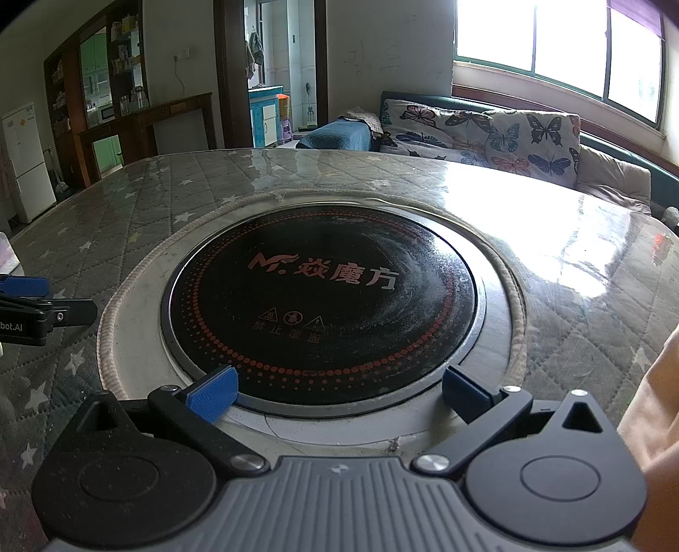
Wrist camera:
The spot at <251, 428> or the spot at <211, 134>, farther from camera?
the spot at <211, 134>

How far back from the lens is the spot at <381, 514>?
4.3 cm

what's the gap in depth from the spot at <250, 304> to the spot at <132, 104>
152.3 cm

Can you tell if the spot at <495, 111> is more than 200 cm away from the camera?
no

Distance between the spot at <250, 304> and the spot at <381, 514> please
19.0 cm

